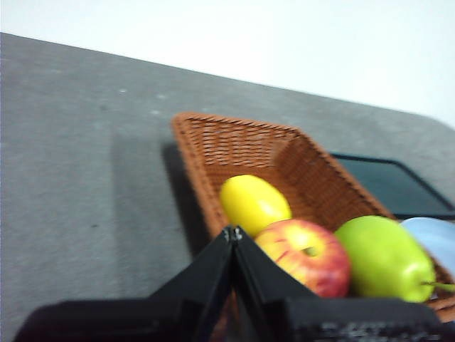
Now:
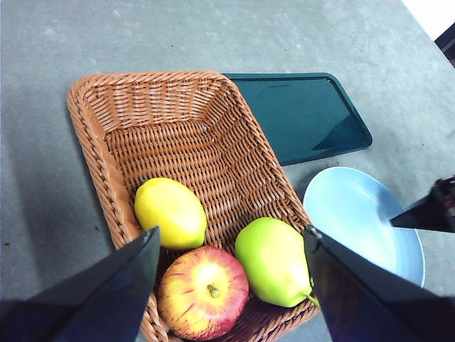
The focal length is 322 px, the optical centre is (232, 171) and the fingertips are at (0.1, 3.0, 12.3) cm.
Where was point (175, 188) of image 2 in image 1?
[260, 182]
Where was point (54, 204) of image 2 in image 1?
[142, 205]
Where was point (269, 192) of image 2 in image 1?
[357, 213]
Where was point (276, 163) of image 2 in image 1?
[361, 186]
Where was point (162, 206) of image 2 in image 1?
[249, 191]
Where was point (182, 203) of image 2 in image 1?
[268, 193]
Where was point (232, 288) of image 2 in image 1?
[330, 252]
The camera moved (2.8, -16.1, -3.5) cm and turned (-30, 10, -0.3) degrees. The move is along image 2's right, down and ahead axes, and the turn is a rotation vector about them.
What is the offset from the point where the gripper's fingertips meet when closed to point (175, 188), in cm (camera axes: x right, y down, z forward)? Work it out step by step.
In image 1: (260, 182)
Lens distortion: small
Without the rotation = (260, 182) rotated by (30, -10, 0.3) degrees = (203, -1)
Shift in y = -1 - 188 = -189 px
Pixels from centre = -1 - 171 = -172 px
Depth = (focal length · move down - pixels from centre · move ahead) / shift = (322 · (-16.1) - (-172) · (-3.5)) / (-189) = (-5184.2 - 602) / (-189) = -5786.2 / (-189) = 30.6 cm
Right of the camera = (x - centre x) · depth / focal length = (175 - 232) · 30.6 / 322 = -5.4 cm
Down from the camera = (y - centre y) · depth / focal length = (188 - 171) · 30.6 / 322 = 1.6 cm
Offset = (right, down, depth) - fingertips = (-5.4, 1.6, 30.6) - (0.1, 3.0, 12.3) = (-5.5, -1.4, 18.3) cm
Between the fingers? no
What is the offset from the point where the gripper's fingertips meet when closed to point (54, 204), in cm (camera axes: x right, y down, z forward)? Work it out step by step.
In image 1: (142, 205)
Lens distortion: small
Without the rotation = (142, 205) rotated by (30, -10, 0.3) degrees = (65, 23)
Shift in y = 23 - 204 = -181 px
Pixels from centre = 23 - 171 = -148 px
Depth = (focal length · move down - pixels from centre · move ahead) / shift = (322 · (-16.1) - (-148) · (-3.5)) / (-181) = (-5184.2 - 518) / (-181) = -5702.2 / (-181) = 31.5 cm
Right of the camera = (x - centre x) · depth / focal length = (54 - 232) · 31.5 / 322 = -17.4 cm
Down from the camera = (y - centre y) · depth / focal length = (204 - 171) · 31.5 / 322 = 3.2 cm
Offset = (right, down, depth) - fingertips = (-17.4, 3.2, 31.5) - (0.1, 3.0, 12.3) = (-17.5, 0.2, 19.2) cm
Between the fingers? no
